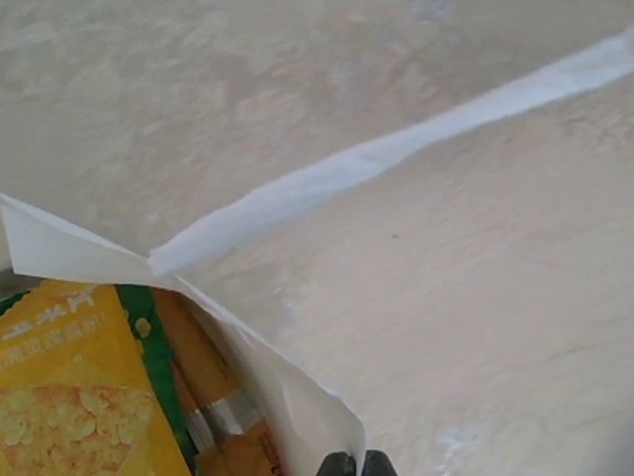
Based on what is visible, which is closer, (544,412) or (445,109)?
(544,412)

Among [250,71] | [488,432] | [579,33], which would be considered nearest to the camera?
[488,432]

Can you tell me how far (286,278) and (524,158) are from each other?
0.169 metres

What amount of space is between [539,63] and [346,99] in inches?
5.19

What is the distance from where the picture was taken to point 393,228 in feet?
1.174

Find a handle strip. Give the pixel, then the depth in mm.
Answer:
(508, 97), 381 mm

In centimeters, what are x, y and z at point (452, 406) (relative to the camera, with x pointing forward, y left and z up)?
(34.3, -7.9, -9.9)

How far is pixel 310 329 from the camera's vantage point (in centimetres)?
34.2

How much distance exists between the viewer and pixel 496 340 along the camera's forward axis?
13.89 inches

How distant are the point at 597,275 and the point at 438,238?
10.7 cm

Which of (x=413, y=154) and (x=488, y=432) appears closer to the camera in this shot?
(x=488, y=432)

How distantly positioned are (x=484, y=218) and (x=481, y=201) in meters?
0.011

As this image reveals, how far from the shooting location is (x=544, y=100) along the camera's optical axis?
0.384 metres

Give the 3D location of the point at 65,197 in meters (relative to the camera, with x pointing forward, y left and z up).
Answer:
(0.340, 0.139, 0.022)

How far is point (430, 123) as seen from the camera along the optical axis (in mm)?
372

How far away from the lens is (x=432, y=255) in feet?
1.173

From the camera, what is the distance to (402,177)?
0.364 m

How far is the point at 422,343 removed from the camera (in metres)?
0.347

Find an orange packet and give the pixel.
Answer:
(255, 473)
